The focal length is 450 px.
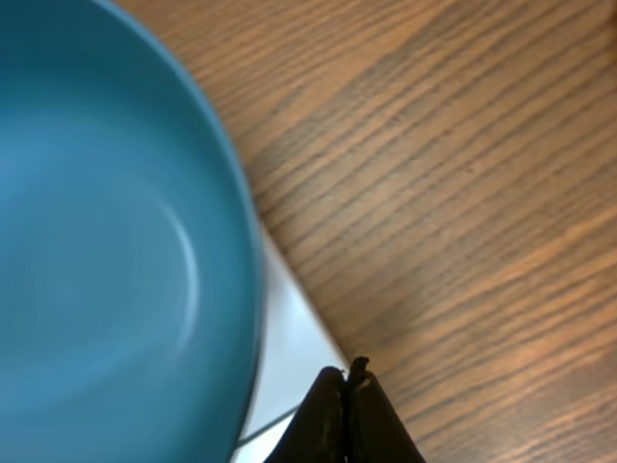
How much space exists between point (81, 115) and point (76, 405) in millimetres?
104

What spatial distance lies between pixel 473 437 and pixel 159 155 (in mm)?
171

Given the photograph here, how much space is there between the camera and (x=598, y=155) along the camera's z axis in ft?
0.625

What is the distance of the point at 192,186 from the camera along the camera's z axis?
0.166 metres

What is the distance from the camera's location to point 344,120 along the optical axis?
20.4 centimetres

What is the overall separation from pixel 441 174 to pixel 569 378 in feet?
0.346

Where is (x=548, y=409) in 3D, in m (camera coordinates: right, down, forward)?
(0.104, 0.077, 0.183)

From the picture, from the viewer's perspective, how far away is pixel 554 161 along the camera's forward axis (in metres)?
0.192

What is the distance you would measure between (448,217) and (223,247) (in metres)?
0.098

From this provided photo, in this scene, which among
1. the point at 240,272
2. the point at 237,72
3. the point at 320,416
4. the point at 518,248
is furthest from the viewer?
the point at 237,72

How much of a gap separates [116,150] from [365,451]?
0.144m

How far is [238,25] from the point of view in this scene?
0.213 metres

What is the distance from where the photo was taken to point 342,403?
8.1 cm

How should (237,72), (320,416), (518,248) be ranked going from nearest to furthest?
(320,416), (518,248), (237,72)

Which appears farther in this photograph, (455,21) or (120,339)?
(455,21)

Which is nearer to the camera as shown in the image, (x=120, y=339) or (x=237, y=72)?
(x=120, y=339)

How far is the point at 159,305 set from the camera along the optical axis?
17.1 cm

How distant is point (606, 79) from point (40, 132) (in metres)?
0.237

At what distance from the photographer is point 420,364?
0.191 meters

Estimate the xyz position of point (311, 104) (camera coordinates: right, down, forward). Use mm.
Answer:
(2, -58, 206)

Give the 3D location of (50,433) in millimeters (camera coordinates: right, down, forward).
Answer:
(-92, 72, 169)

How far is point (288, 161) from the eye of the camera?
0.205 meters

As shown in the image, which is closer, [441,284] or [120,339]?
[120,339]
